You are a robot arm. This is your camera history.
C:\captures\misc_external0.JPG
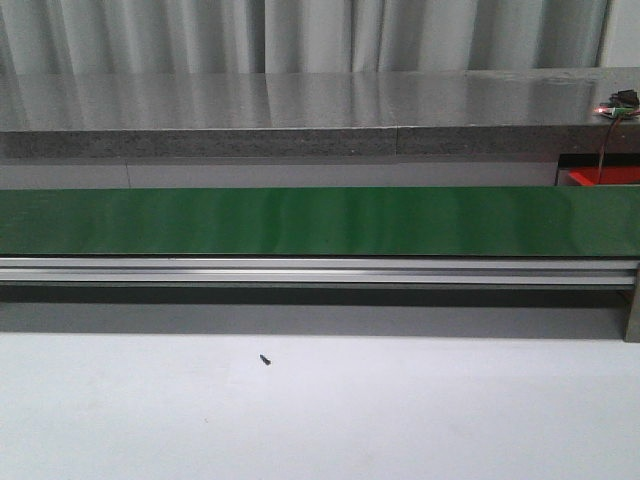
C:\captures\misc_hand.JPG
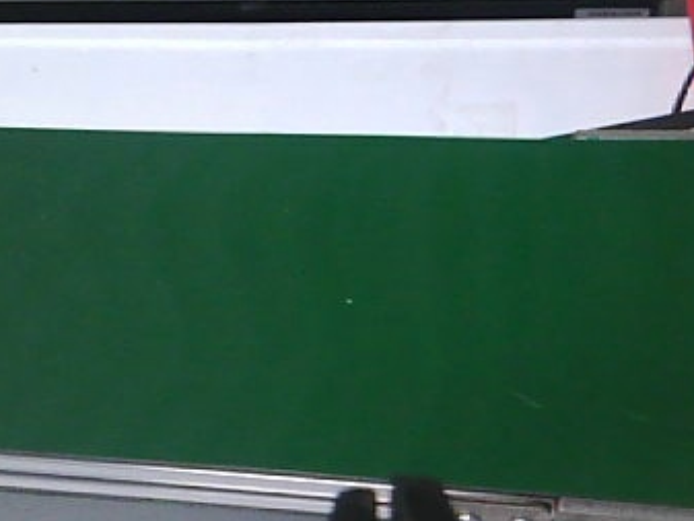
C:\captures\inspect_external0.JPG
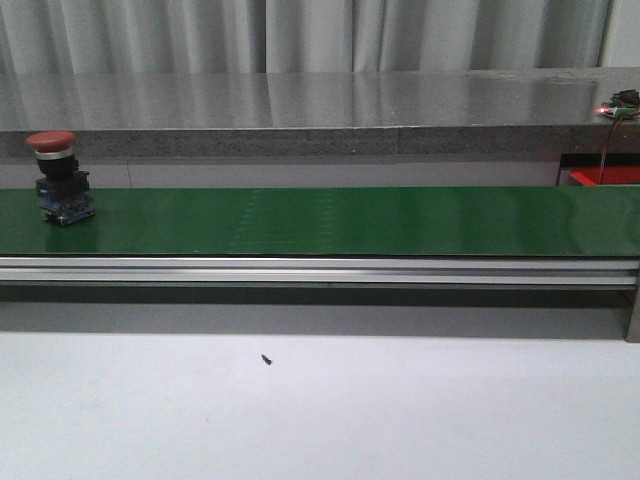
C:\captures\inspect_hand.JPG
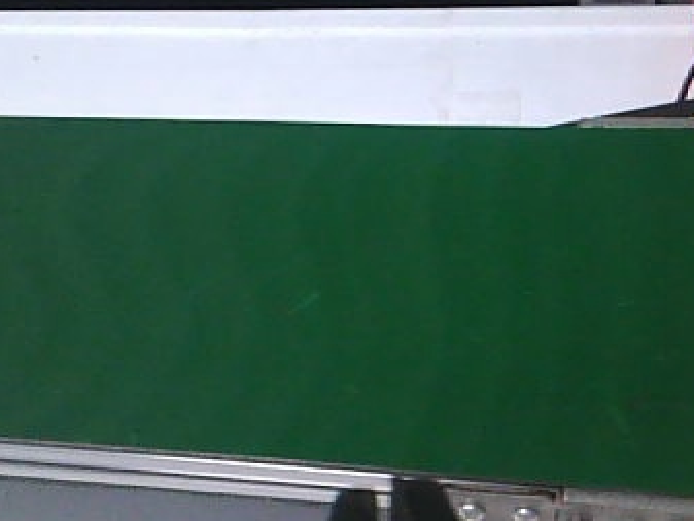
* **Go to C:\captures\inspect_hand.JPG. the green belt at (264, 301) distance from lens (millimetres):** 341
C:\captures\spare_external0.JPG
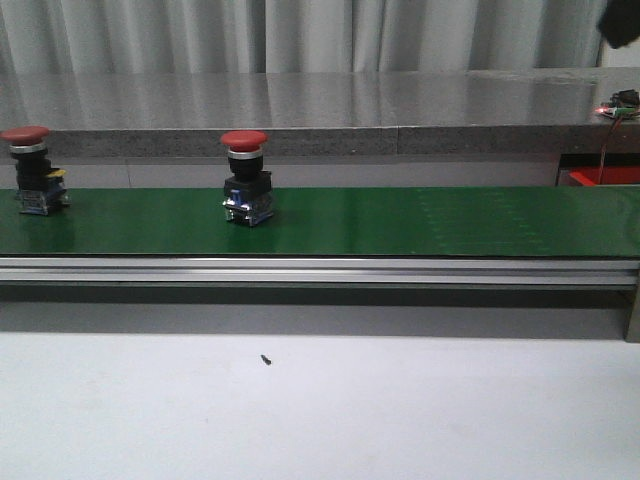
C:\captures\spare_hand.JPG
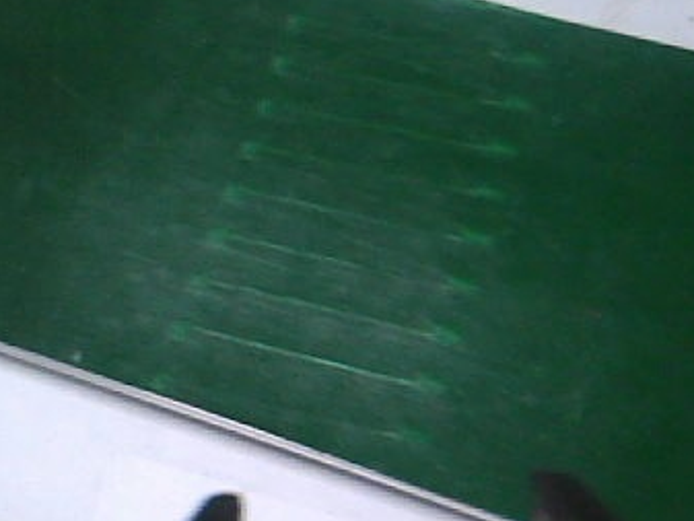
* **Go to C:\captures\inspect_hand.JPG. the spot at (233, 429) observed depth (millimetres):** 309
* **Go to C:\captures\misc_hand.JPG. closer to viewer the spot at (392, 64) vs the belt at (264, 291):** belt at (264, 291)
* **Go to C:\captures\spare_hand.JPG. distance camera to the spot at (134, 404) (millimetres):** 365
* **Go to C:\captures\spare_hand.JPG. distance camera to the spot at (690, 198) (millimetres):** 287
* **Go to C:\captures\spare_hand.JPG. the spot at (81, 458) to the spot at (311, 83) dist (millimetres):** 157
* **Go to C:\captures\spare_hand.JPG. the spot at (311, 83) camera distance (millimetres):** 314
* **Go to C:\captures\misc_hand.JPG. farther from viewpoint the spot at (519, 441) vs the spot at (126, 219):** spot at (126, 219)
